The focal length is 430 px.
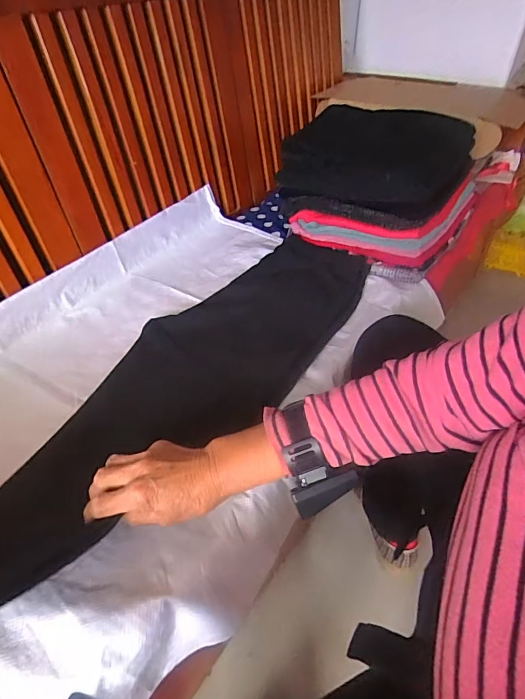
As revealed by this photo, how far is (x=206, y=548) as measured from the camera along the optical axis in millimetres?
445

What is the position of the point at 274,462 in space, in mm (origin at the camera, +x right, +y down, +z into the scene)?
(11, 107, 409)

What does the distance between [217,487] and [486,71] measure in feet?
4.845

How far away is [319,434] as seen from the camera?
397 millimetres

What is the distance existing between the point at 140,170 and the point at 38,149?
20.1cm

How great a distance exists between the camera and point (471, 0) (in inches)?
46.83

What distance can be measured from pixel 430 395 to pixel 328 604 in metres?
0.546

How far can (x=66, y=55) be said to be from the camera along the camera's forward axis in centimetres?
66.9

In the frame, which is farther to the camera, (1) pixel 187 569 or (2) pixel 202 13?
(2) pixel 202 13

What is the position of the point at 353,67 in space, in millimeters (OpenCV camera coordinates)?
(274, -852, 1306)

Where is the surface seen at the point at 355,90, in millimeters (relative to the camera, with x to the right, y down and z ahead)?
(243, -674, 1128)

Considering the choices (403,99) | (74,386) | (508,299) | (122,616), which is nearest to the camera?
(122,616)

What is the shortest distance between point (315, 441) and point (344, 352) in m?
0.259

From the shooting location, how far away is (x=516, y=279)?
142.0cm

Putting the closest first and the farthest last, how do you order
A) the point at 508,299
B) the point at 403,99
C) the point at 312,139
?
the point at 312,139 → the point at 403,99 → the point at 508,299

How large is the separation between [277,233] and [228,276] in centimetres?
18.8

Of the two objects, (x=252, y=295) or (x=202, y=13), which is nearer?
(x=252, y=295)

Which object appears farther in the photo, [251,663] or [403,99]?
[403,99]

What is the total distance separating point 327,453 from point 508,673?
0.208m

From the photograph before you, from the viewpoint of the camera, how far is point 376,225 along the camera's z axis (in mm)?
760

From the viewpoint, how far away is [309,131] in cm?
81.7

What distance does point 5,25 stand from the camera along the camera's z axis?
0.585m

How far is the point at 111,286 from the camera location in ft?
2.631
